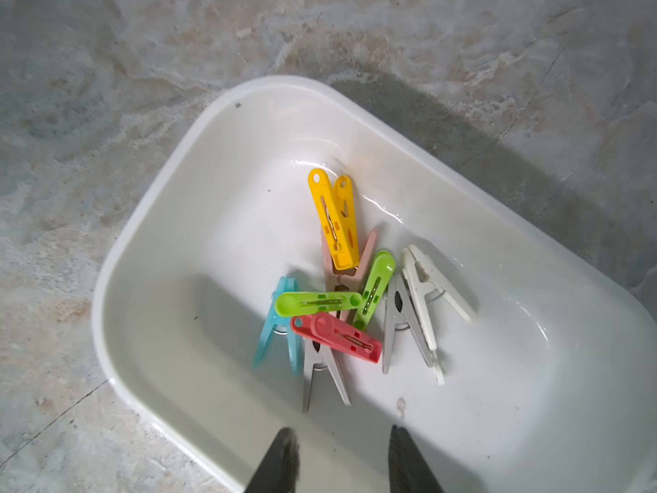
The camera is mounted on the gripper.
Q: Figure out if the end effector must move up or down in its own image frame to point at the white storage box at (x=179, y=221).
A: Up
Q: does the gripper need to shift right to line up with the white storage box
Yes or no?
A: No
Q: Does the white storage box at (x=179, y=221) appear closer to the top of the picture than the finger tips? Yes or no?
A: Yes
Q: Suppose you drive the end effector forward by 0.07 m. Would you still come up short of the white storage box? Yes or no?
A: Yes
